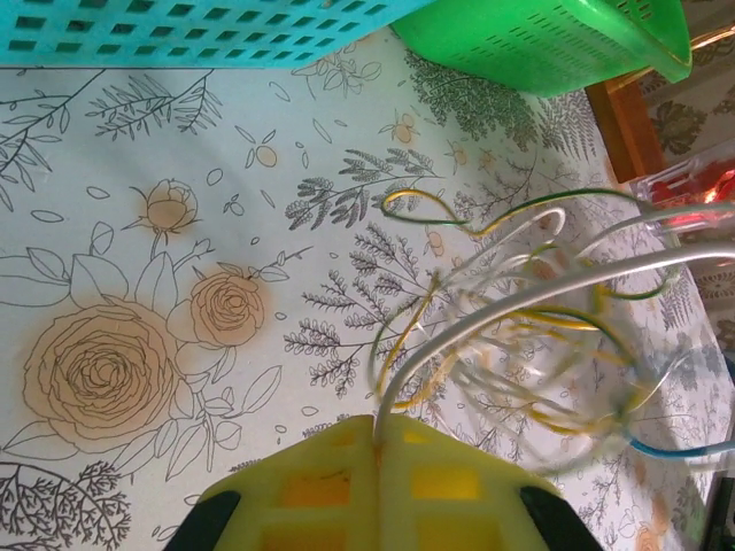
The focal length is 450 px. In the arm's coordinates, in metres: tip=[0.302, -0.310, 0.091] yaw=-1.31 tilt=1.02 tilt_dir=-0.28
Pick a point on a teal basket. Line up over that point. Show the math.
Teal basket: at (49, 33)
Where the gripper would land: (235, 444)
Error right in the image ≈ -0.075 m
Error up in the image ≈ 0.098 m
Image right, in the arm's axes = (cos(yaw), sin(yaw)) = (cos(-1.31), sin(-1.31)) = (0.258, -0.966)
Image up, in the arm's axes = (-sin(yaw), cos(yaw)) = (0.966, 0.258)
Move = error right × image right + error up × image up = -0.075 × (0.258, -0.966) + 0.098 × (0.966, 0.258) = (0.075, 0.098) m
New position = tip + move = (0.302, -0.310) + (0.075, 0.098) = (0.377, -0.212) m
Length of the move = √(0.075² + 0.098²) = 0.123 m
Lined up already (within 0.02 m)? 0.123 ≥ 0.02, so no
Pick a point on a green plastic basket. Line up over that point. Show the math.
Green plastic basket: at (547, 48)
Where the gripper would land: (235, 444)
Error right in the image ≈ 0.135 m
Error up in the image ≈ 0.211 m
Image right, in the arm's axes = (cos(yaw), sin(yaw)) = (cos(-1.31), sin(-1.31)) = (0.258, -0.966)
Image up, in the arm's axes = (-sin(yaw), cos(yaw)) = (0.966, 0.258)
Move = error right × image right + error up × image up = 0.135 × (0.258, -0.966) + 0.211 × (0.966, 0.258) = (0.239, -0.076) m
New position = tip + move = (0.302, -0.310) + (0.239, -0.076) = (0.541, -0.386) m
Length of the move = √(0.239² + (-0.076)²) = 0.251 m
Lined up already (within 0.02 m)? 0.251 ≥ 0.02, so no
